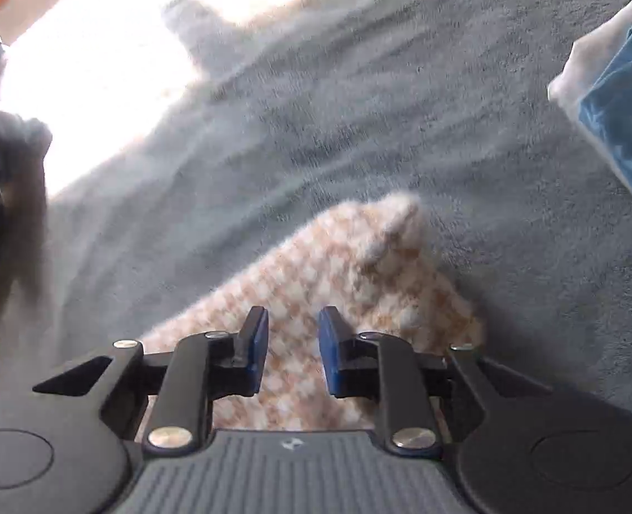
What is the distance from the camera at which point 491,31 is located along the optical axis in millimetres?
260

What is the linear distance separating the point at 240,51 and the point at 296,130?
143 millimetres

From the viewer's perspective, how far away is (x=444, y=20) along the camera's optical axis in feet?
0.93

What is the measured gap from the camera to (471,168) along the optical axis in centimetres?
22.0

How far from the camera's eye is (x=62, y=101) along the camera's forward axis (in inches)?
19.50

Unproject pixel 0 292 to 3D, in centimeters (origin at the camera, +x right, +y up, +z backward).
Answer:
(-33.5, -4.5, -35.2)

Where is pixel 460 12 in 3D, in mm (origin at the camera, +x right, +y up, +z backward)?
(120, 193, -280)

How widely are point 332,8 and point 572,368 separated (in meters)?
0.35

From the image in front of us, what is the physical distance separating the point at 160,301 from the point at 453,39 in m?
0.28

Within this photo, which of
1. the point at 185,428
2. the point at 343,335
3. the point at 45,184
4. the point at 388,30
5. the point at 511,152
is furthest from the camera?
the point at 45,184

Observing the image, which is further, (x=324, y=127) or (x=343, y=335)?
(x=324, y=127)

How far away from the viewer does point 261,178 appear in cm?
27.6

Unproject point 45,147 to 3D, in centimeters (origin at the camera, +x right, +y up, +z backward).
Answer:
(-35.3, 13.7, -44.8)

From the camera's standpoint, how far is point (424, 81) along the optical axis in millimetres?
262

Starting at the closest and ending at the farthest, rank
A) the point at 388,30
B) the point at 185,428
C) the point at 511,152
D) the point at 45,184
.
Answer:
the point at 185,428 < the point at 511,152 < the point at 388,30 < the point at 45,184

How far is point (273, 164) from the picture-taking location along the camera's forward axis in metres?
0.28

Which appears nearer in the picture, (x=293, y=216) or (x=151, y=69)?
(x=293, y=216)

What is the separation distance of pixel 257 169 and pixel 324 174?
5.3 cm

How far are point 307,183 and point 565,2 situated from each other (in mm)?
262

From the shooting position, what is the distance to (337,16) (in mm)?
331

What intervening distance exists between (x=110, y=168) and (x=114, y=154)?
1.9 cm

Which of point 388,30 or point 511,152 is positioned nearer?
point 511,152

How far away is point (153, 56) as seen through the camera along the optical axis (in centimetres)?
43.5
